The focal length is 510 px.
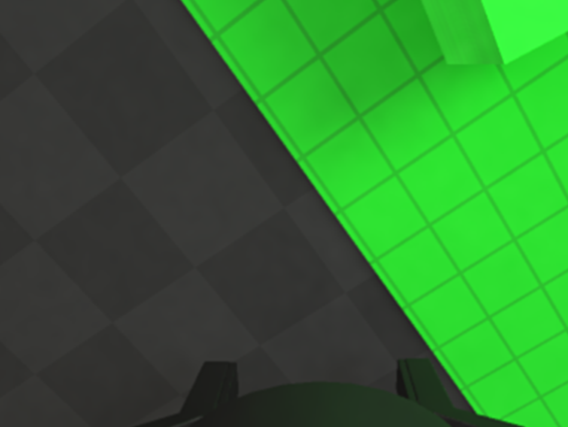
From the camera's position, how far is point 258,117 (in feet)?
0.56

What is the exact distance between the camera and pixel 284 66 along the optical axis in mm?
165

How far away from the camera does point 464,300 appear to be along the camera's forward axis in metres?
0.18

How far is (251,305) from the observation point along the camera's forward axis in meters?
0.19

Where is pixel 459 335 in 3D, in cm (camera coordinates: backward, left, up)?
(-18.8, -6.8, -4.7)

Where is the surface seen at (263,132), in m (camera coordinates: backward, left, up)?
(-0.173, 0.006, 0.026)

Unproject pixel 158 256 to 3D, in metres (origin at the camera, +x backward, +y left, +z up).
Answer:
(-0.186, 0.044, -0.016)

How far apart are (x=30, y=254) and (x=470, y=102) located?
159mm

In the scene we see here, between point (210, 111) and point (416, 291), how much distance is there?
9.5 centimetres

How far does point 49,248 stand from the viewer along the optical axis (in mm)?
187

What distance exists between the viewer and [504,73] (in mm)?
162

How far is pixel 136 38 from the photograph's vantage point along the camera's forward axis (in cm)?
16.7

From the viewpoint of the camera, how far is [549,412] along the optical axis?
19.6 centimetres

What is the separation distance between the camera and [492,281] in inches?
7.13
